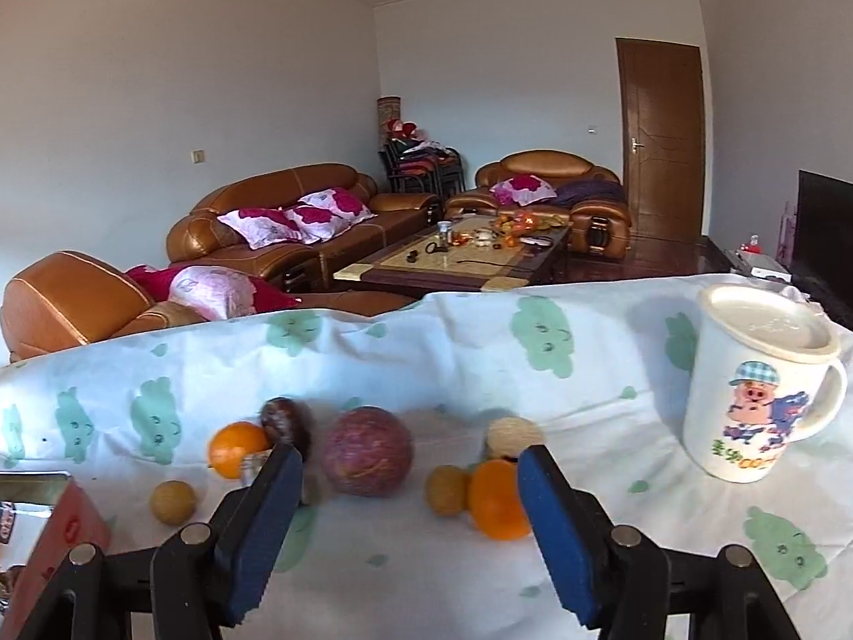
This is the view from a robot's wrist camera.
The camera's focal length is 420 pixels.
Operator: Reading the scene right to left like a line of text, which comes first, the purple fruit at x=367, y=451 or the lidded mug?
Robot: the lidded mug
Operator: If the arm picks up objects in order from the left of the image to the right, which does it grab first, the orange at x=494, y=500 or the lidded mug?
Robot: the orange
